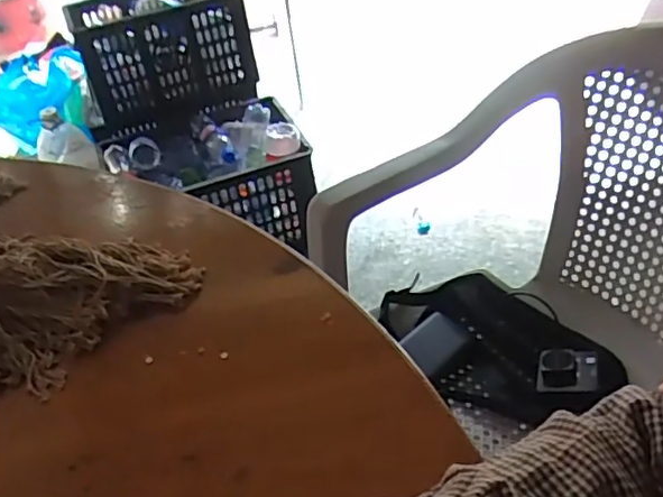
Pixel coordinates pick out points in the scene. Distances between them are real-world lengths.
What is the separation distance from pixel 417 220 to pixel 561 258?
0.873 metres

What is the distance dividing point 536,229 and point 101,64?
1155 millimetres

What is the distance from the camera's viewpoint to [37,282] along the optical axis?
50.1cm

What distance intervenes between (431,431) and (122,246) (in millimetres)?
303

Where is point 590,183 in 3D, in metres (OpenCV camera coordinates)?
(0.347, -0.087, 0.877)

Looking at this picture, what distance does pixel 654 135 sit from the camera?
80.7 centimetres

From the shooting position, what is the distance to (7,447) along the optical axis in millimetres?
419

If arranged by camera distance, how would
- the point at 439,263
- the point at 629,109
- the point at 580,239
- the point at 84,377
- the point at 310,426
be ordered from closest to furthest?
the point at 310,426 → the point at 84,377 → the point at 629,109 → the point at 580,239 → the point at 439,263

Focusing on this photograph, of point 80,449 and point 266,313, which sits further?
point 266,313

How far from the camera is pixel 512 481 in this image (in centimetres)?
30.1

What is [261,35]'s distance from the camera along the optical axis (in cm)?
261.2

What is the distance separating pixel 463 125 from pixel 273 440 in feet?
2.089

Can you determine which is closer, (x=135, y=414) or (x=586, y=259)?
(x=135, y=414)

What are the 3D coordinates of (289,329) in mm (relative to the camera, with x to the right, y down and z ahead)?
(-30, 58, 467)

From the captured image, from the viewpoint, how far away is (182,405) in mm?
433

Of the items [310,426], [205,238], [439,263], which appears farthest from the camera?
[439,263]

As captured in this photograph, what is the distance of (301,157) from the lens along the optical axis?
5.034ft

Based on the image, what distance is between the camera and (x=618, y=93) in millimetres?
824

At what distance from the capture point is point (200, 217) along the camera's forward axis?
1.889 feet

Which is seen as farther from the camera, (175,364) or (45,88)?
(45,88)

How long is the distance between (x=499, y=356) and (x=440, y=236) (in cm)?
80.2

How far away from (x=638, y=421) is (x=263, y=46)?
100.37 inches

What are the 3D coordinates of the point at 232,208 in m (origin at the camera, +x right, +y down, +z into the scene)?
(-0.237, -0.097, 1.559)
